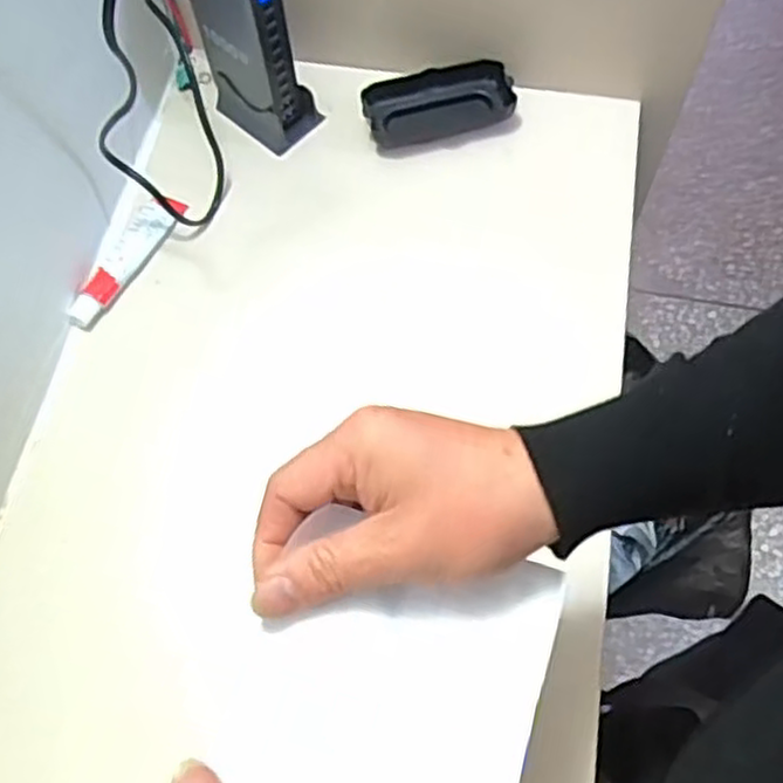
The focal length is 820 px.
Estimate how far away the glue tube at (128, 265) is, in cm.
56.3
